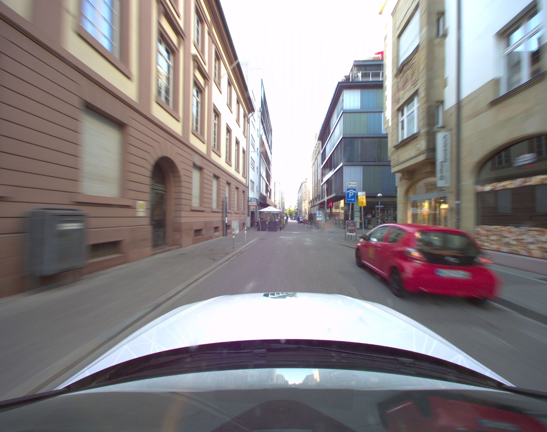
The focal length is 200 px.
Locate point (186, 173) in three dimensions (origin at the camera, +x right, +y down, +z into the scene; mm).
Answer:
(-4223, -1886, 9504)

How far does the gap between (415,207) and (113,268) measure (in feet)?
44.0

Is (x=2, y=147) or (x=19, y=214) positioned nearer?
(x=2, y=147)

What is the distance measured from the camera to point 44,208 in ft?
13.0

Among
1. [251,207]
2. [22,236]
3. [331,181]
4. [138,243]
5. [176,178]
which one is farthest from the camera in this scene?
[331,181]

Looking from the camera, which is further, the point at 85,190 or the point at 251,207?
the point at 251,207

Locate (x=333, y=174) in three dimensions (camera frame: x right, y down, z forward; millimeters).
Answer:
(8040, -5716, 29343)

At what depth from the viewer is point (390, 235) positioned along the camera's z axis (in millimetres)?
4686

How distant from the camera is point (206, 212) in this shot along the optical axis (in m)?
11.9

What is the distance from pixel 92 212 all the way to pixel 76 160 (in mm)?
1212

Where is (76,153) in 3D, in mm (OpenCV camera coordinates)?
(-4494, -1346, 4573)

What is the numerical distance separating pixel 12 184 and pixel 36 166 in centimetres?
50

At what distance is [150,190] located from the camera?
23.2 feet

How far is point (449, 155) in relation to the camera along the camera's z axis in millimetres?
8274

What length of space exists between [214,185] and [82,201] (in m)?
9.20

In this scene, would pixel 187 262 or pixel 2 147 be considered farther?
pixel 187 262

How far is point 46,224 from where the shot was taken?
3.67 m

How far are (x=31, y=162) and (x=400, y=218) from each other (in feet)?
47.3

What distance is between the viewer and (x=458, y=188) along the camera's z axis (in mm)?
7809

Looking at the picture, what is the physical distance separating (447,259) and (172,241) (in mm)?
9425

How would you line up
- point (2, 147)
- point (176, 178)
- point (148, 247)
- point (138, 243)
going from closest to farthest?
point (2, 147) → point (138, 243) → point (148, 247) → point (176, 178)

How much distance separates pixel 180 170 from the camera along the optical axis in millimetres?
8961

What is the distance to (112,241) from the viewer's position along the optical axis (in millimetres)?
5522
